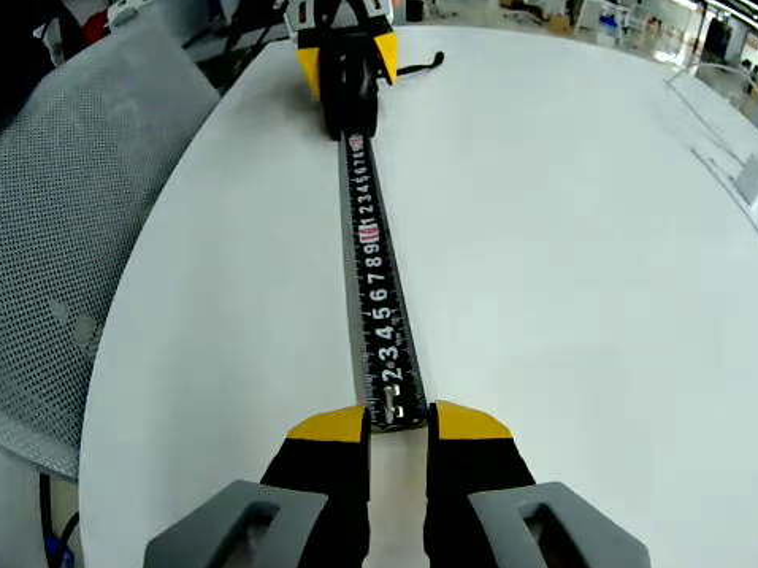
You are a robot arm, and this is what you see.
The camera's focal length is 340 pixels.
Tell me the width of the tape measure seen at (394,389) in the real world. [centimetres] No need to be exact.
2 cm
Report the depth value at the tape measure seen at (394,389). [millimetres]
122 mm
